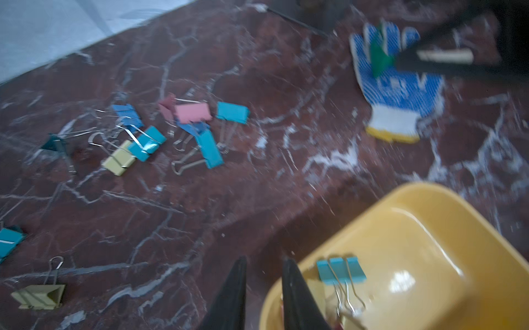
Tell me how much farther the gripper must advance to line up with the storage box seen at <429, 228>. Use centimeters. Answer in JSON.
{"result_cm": 11.3}

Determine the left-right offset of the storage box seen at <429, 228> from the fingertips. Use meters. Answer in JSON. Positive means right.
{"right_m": 0.212}

